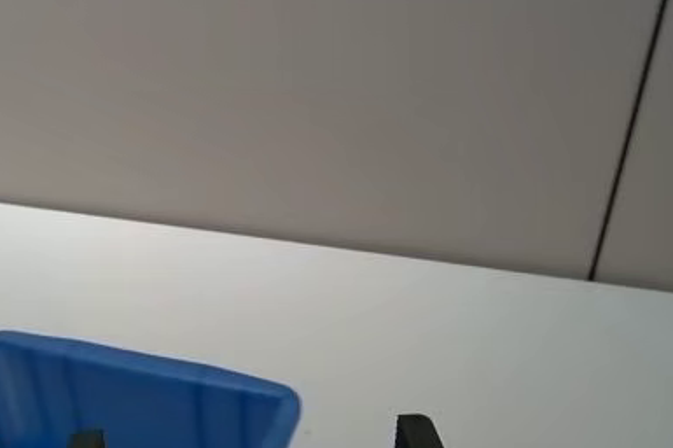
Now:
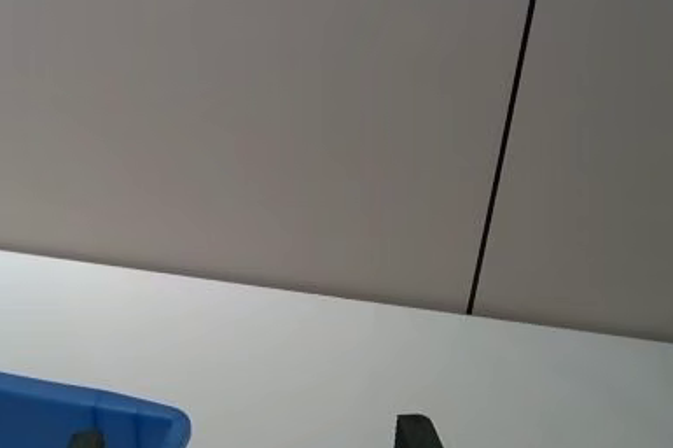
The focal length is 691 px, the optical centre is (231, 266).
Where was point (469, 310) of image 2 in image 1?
[591, 276]
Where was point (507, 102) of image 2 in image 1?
[651, 40]
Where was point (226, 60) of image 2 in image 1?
[326, 7]
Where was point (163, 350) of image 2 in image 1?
[262, 320]
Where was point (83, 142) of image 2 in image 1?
[174, 102]
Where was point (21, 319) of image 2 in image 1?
[115, 287]
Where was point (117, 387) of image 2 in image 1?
[216, 359]
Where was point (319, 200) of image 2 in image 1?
[427, 158]
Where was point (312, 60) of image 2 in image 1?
[422, 3]
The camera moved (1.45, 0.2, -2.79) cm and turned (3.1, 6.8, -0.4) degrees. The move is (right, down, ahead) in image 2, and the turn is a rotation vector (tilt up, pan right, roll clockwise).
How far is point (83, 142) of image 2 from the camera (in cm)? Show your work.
Match in image 1: (174, 102)
Lens distortion: small
With the camera's turn undone = (174, 102) rotated by (-3.1, -6.8, 0.4) degrees = (92, 138)
Parallax in x = 92 - 83 = 9 px, too small to triangulate
Depth ≈ 58.4 cm
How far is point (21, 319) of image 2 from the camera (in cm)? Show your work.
Match in image 1: (115, 287)
Lens distortion: small
With the camera's turn undone = (115, 287) rotated by (-3.1, -6.8, 0.4) degrees = (28, 325)
Parallax in x = 28 - 21 = 7 px, too small to triangulate
Depth ≈ 54.8 cm
